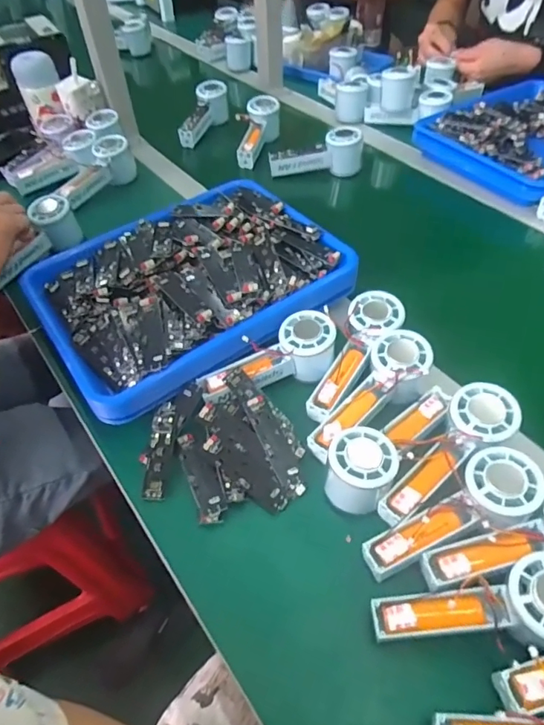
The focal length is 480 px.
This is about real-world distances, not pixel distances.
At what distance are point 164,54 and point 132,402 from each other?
144.5 cm

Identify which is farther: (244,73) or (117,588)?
(244,73)

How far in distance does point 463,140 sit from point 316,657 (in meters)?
0.738

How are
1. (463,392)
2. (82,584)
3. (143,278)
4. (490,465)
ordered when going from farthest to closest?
1. (82,584)
2. (143,278)
3. (463,392)
4. (490,465)

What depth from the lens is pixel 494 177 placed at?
72.1cm

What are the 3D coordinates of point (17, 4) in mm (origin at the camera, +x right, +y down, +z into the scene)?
(-1086, -1526, 2061)

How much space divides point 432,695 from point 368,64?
116.9 centimetres

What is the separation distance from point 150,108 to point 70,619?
4.217 ft

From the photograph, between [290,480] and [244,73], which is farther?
[244,73]

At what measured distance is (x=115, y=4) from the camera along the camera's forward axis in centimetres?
146.9

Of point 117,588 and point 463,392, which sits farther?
point 117,588

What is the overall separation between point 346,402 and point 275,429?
74 millimetres

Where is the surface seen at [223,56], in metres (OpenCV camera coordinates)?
(-0.112, -0.708, 1.117)

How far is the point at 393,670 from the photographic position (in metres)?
0.350

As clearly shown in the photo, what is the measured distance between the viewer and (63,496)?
27.29 inches

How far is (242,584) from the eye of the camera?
0.403m

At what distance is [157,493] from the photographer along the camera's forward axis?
1.463 ft

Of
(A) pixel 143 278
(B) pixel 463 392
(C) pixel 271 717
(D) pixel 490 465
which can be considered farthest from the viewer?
(A) pixel 143 278

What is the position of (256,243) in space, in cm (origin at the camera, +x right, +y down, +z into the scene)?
(-1.8, -13.7, 55.6)

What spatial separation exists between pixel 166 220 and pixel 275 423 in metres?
0.309

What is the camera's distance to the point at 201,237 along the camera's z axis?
1.926 feet

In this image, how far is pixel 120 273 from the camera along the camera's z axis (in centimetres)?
55.4

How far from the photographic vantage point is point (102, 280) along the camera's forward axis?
1.822 feet
